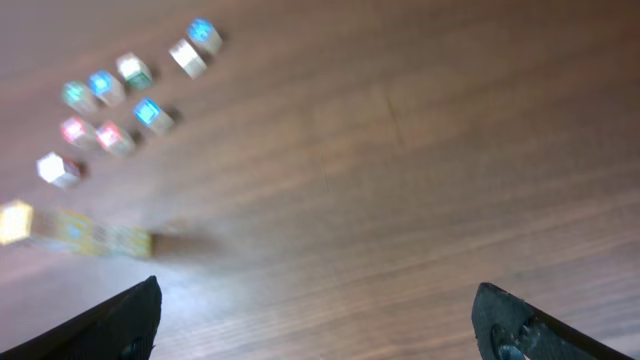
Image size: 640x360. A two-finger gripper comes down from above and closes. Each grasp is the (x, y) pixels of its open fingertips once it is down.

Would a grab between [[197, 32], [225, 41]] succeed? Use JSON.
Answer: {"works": true}

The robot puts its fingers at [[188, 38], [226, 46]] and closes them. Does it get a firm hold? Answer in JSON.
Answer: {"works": true}

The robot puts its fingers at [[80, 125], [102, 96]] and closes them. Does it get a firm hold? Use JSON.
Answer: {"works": false, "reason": "misses"}

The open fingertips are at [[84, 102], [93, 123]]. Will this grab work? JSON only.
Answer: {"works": false, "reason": "finger_hits_object"}

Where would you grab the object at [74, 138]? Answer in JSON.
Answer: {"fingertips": [[74, 152], [97, 121]]}

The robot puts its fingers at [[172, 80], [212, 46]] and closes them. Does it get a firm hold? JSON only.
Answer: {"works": false, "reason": "blocked"}

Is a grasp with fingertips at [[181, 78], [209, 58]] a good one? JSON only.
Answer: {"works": true}

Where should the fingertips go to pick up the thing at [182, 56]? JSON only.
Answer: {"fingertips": [[180, 74], [203, 54]]}

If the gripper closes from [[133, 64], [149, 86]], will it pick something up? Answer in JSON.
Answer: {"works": true}

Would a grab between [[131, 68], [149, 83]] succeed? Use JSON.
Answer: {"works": true}

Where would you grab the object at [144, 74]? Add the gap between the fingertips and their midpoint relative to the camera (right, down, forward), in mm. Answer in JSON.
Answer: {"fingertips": [[133, 96], [142, 57]], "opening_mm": 78, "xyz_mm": [-288, -165, 519]}

